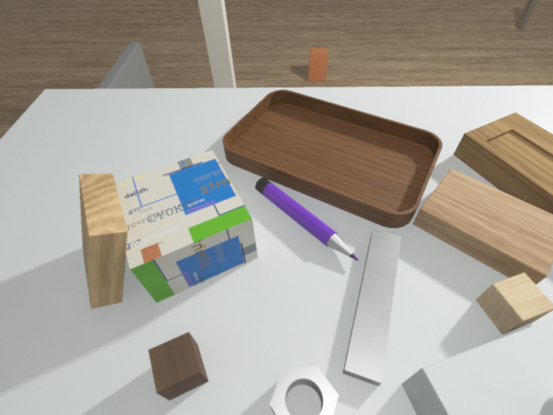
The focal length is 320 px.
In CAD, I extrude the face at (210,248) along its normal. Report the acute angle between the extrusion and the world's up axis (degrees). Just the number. 90
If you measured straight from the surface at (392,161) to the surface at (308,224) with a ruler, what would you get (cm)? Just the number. 14
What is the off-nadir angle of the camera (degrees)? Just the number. 39
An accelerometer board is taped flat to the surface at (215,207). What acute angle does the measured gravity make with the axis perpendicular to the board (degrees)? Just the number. 0
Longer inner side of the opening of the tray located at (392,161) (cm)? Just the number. 22
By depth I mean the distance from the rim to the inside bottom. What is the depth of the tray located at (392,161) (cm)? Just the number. 2
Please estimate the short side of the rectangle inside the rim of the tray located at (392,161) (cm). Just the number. 13
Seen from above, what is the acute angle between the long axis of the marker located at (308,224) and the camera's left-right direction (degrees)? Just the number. 47
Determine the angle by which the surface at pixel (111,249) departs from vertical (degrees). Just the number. 0
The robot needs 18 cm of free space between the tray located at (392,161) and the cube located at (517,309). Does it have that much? No.
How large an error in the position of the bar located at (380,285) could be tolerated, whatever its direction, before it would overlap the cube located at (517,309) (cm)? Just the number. 7
